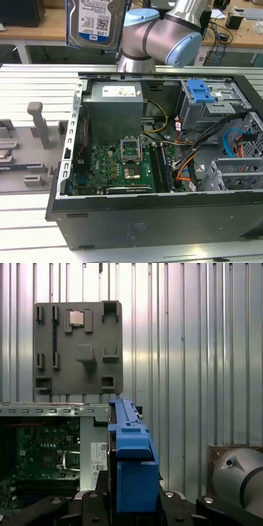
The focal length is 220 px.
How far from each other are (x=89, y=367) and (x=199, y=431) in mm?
307

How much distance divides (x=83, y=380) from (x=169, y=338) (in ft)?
0.76

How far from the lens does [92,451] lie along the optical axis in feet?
1.17

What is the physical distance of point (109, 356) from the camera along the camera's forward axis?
1.566 feet

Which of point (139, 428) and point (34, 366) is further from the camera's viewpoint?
point (34, 366)

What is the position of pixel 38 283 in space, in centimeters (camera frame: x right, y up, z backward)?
(-22.6, 27.0, -51.0)

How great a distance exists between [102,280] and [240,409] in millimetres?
462

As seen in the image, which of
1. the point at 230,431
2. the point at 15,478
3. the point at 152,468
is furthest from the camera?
the point at 230,431

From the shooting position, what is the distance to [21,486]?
0.47 metres

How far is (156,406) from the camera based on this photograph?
20.96 inches

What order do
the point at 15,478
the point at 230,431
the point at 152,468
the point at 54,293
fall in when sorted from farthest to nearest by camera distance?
1. the point at 230,431
2. the point at 54,293
3. the point at 15,478
4. the point at 152,468

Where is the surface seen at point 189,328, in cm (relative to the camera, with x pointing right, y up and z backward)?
(14.0, 16.0, -54.4)

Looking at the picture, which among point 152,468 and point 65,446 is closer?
point 152,468

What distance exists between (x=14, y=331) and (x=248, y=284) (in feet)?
1.92

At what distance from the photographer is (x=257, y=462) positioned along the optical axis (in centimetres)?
47.3

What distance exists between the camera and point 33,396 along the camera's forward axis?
503 mm

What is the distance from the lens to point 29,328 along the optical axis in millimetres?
505

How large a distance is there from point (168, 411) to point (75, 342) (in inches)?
10.92

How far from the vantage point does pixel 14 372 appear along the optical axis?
49.9 centimetres

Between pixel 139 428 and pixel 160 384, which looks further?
pixel 160 384

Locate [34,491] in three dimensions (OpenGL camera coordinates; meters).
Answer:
(-0.221, -0.222, -0.476)

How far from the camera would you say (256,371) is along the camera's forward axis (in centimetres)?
55.9

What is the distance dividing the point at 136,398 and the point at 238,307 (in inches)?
13.29
